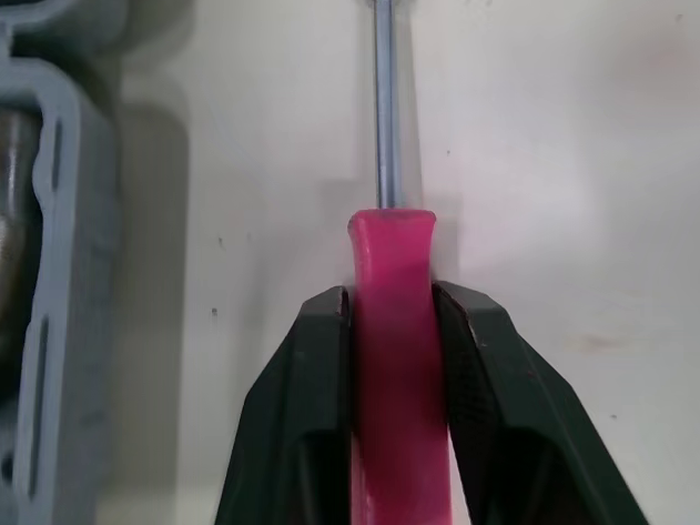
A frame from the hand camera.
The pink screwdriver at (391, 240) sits 93 mm from the camera.
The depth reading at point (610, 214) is 100 mm.
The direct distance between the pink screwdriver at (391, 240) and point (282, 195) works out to 30 mm.
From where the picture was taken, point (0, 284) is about 87 mm away.
